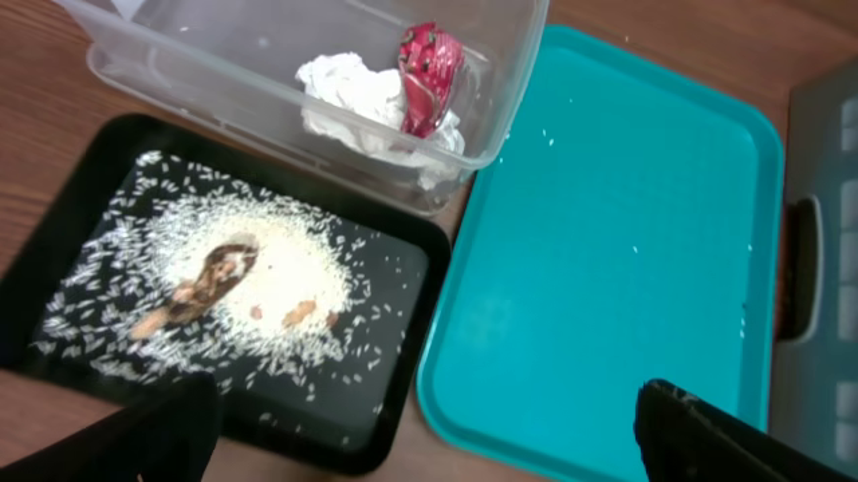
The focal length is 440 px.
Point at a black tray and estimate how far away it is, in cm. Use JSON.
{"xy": [390, 390], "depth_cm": 33.4}
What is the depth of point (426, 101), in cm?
34.6
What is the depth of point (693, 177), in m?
0.44
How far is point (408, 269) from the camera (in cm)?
36.1
